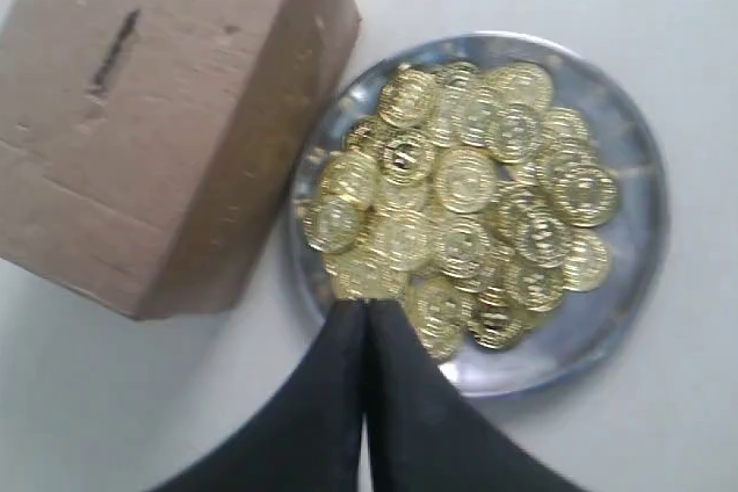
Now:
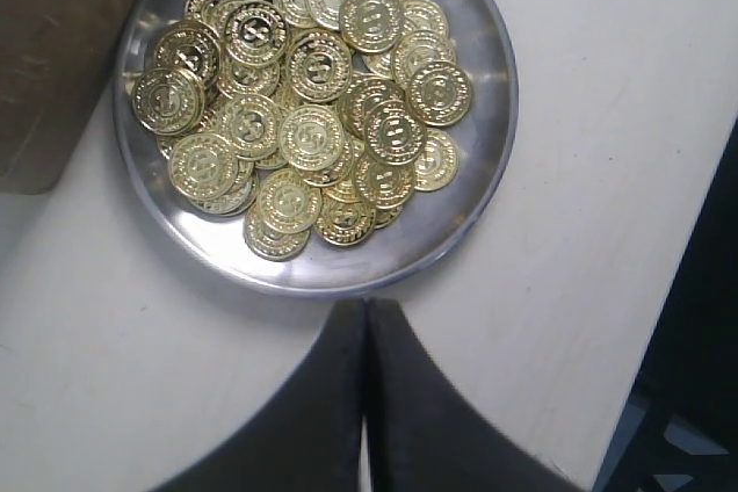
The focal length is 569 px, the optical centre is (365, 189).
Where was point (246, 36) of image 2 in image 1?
[397, 160]
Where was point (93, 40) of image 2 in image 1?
[272, 178]
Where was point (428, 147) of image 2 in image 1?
[579, 248]
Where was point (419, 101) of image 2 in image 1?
[565, 204]
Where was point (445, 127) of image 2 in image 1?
[594, 227]
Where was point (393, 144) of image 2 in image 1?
[543, 247]
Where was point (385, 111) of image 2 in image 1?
[532, 217]
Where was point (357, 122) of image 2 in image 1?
[505, 229]
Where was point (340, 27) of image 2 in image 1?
[482, 143]
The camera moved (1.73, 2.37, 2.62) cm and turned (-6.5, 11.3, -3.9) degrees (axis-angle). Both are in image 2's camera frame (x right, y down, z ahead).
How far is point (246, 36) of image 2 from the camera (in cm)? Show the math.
Same point in image 1: (397, 160)
Lens distortion: small
Corrected for the turn = (397, 160) rotated by (6.5, -11.3, 3.9) degrees = (288, 92)
Disparity in y = 92 - 36 = 56 px
Pixels from centre = 92 - 189 = -97 px
Depth = (focal length * move down - pixels from centre * move ahead) / disparity = (569 * 2.37 - (-97) * 2.62) / 56 = (1348.53 - (-254.14)) / 56 = 1602.67 / 56 = 28.6 cm
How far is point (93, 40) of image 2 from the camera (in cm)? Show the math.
Same point in image 1: (272, 178)
Lens distortion: small
Corrected for the turn = (272, 178) rotated by (6.5, -11.3, 3.9) degrees = (153, 100)
Disparity in x = 153 - 93 = 60 px
Pixels from centre = 153 - 365 = -212 px
Depth = (focal length * move right - pixels from centre * move ahead) / disparity = (569 * 1.73 - (-212) * 2.62) / 60 = (984.37 - (-555.44)) / 60 = 1539.81 / 60 = 25.7 cm
